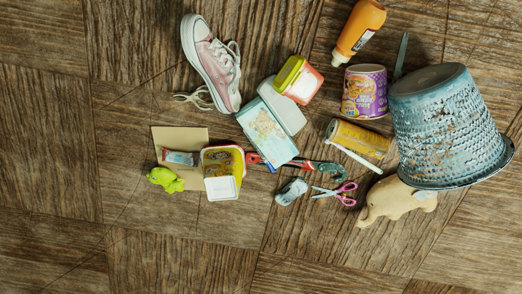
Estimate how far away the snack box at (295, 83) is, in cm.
81.4
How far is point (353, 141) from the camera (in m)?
0.871
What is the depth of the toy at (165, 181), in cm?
102.4
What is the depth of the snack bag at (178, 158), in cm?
98.1
